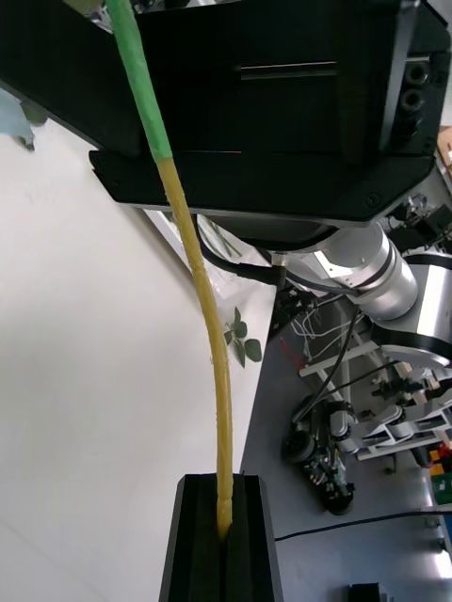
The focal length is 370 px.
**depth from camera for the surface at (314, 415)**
2.37 m

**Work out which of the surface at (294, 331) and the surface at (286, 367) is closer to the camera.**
the surface at (286, 367)

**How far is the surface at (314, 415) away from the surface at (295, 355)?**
0.72 m

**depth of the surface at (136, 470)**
0.43 m

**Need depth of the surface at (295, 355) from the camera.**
3.03 m

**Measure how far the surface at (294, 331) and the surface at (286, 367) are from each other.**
0.51 m

